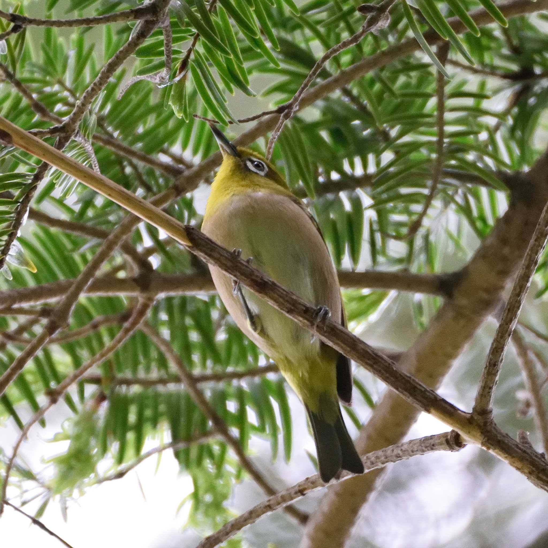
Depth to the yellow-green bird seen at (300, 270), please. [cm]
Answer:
28.3
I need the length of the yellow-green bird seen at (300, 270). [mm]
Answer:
108
